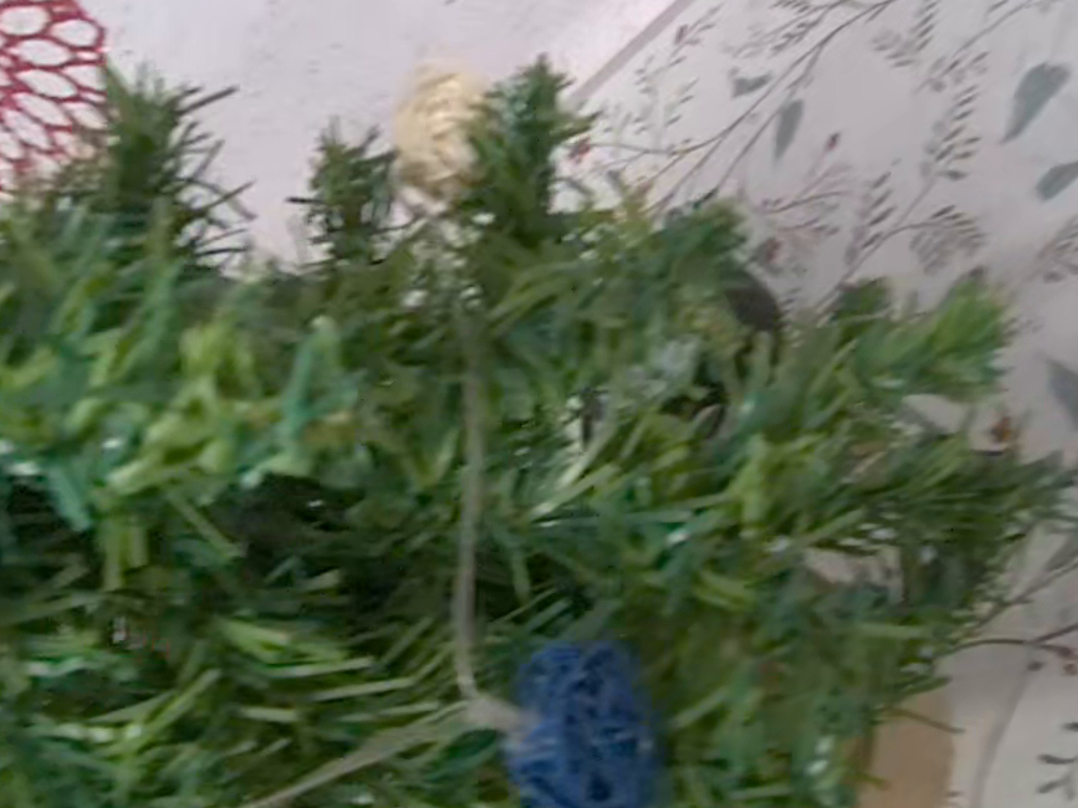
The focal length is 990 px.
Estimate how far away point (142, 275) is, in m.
0.138
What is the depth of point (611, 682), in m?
0.178
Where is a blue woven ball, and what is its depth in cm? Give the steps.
Position in the image: (578, 745)
Edges: (509, 735), (663, 752)
Size in pixels = sqrt((663 - 509)^2 + (752 - 735)^2) = 155 px
Real size ≈ 2.8 cm
Depth = focal length * real size / size in pixels = 990 * 2.8 / 155 = 17.9 cm
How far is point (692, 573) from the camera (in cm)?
19.6
